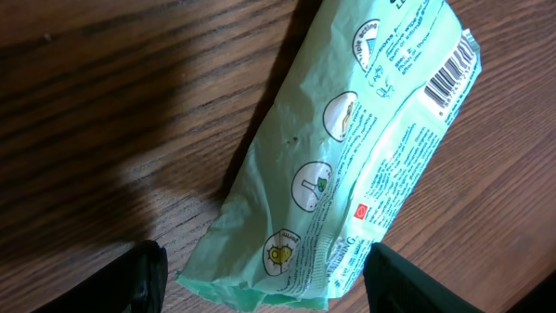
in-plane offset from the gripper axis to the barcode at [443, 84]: 63mm to the right / 48mm up
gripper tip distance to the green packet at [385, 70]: 69mm
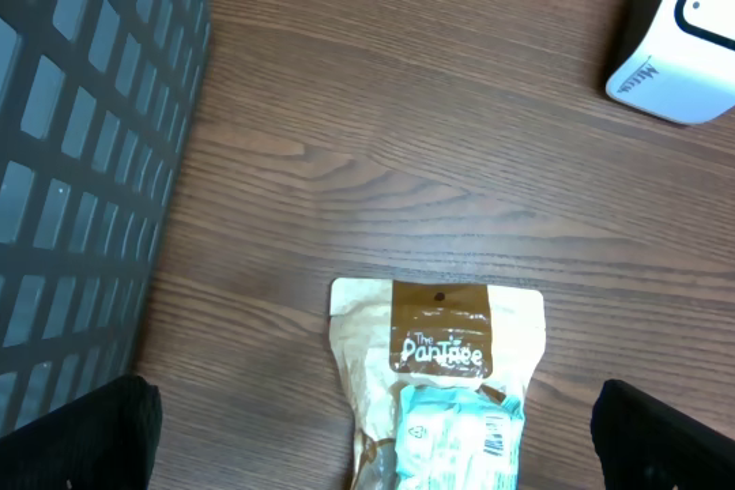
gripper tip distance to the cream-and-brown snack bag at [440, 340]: 209mm
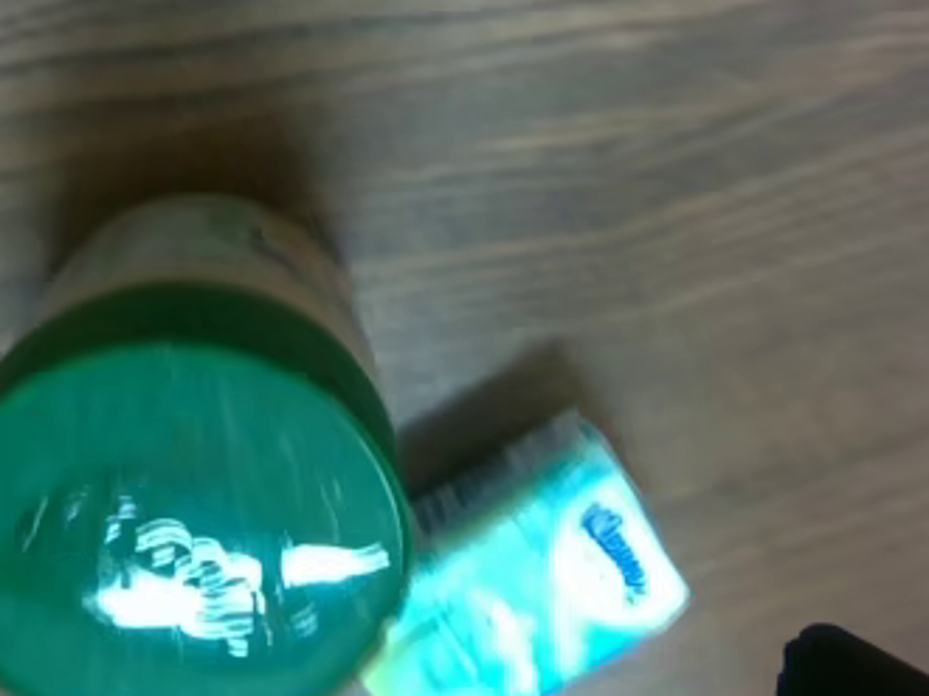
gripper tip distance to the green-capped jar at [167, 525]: 35mm
